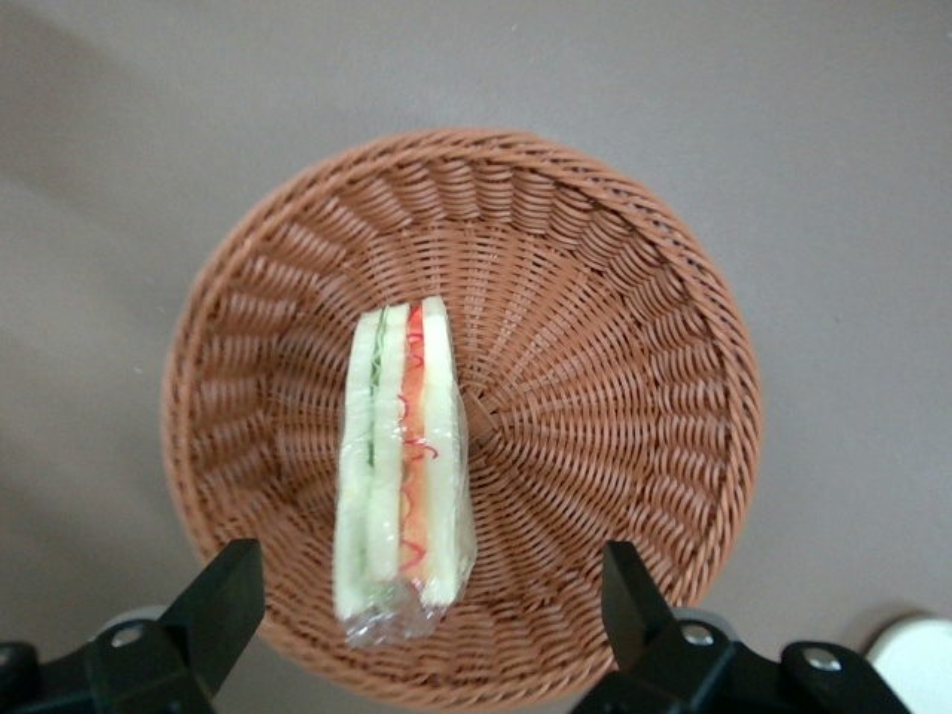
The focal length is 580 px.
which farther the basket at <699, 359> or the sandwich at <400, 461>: basket
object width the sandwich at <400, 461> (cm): 5.5
